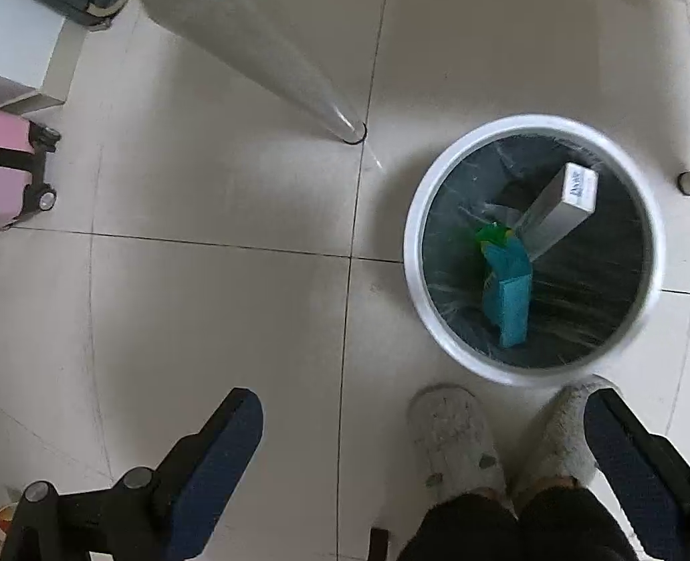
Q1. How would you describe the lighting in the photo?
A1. Fairly dim indoor light with soft shadows

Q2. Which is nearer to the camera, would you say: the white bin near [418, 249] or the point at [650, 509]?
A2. the point at [650, 509]

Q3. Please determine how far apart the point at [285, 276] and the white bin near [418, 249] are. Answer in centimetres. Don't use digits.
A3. thirty-four centimetres

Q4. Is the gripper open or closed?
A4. Open

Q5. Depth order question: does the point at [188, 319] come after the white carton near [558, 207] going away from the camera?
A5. yes

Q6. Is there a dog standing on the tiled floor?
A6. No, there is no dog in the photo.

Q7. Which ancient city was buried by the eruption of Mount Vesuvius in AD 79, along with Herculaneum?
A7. Pompeii

